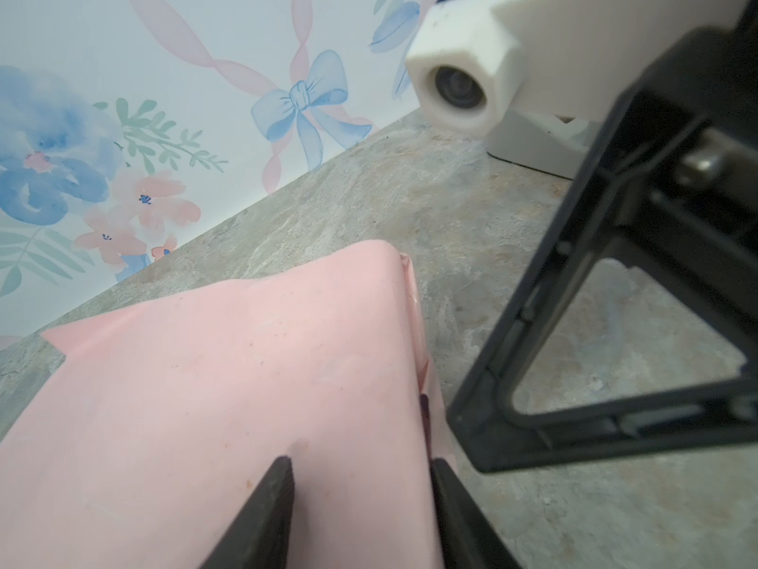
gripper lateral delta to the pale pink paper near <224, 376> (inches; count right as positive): -2.2
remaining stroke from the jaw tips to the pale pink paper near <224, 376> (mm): 41
